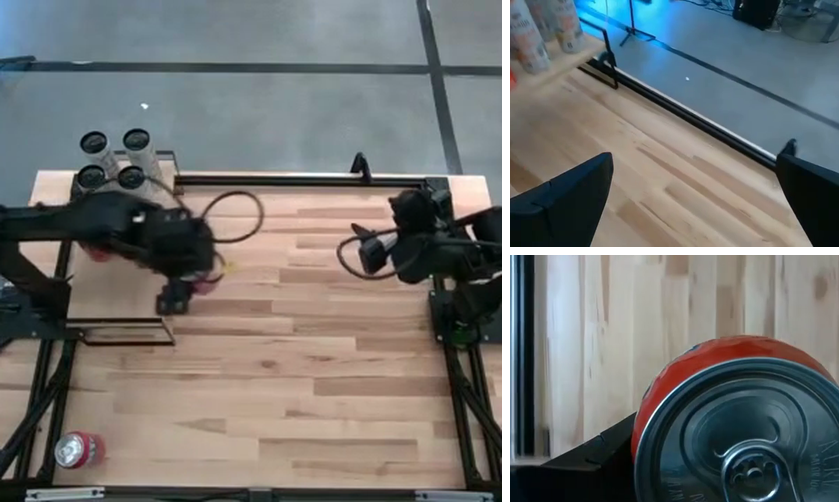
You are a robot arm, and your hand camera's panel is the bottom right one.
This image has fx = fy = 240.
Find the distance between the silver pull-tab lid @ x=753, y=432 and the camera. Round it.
7 cm.

